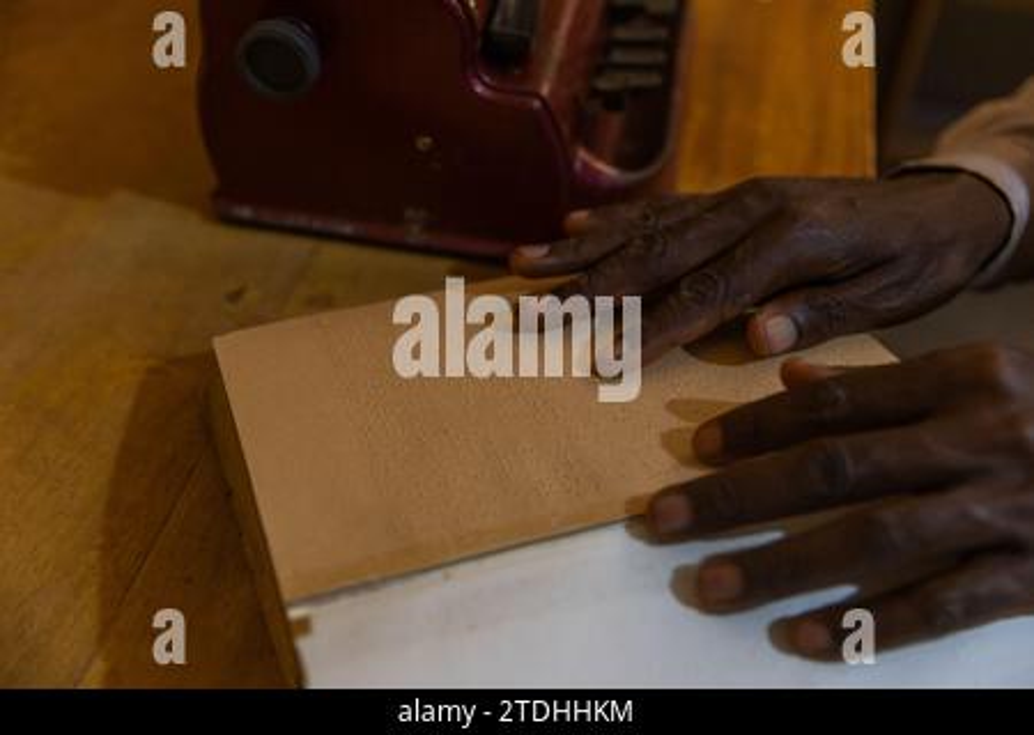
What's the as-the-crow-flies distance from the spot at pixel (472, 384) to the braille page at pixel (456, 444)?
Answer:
3.6 cm
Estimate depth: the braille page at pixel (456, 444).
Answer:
57.7 cm
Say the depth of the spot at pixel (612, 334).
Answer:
63.1 cm
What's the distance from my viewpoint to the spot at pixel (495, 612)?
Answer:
52.9 cm
